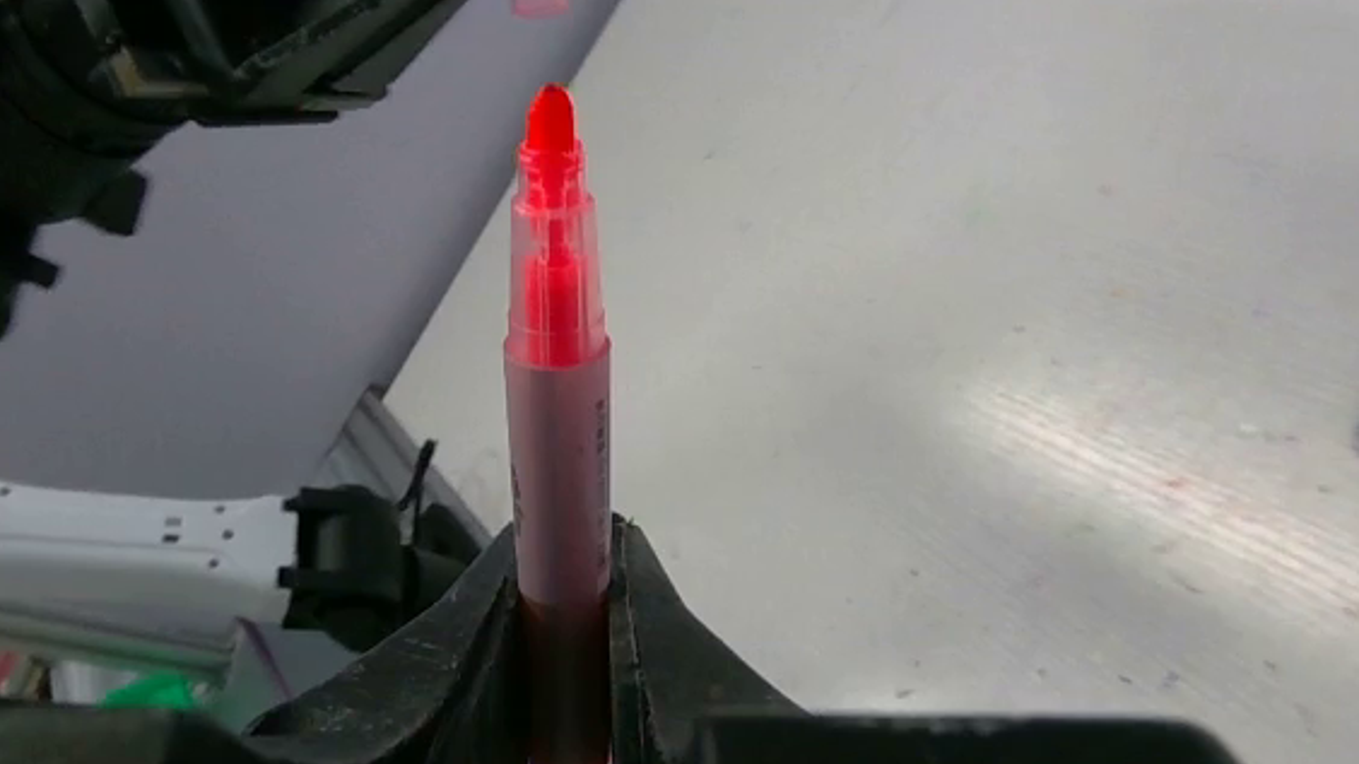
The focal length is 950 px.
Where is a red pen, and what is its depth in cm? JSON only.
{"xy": [557, 338], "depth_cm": 9.3}
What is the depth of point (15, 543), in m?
0.490
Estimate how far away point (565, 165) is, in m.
0.085
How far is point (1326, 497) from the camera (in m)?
0.345
